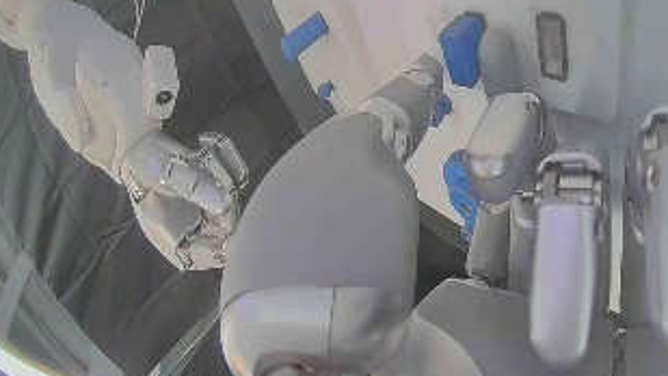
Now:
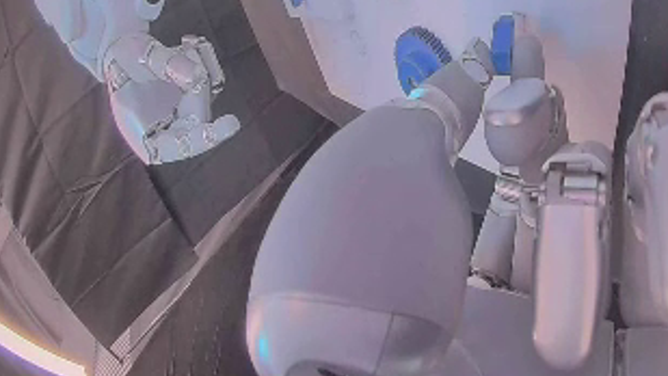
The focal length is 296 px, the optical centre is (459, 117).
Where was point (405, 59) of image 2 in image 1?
[455, 185]
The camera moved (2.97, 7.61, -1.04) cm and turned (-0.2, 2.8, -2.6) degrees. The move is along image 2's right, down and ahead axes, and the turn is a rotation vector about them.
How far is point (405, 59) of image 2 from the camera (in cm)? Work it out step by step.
In image 1: (455, 185)
Lens distortion: too large to triangulate
Depth by eye ≈ 22.5 cm
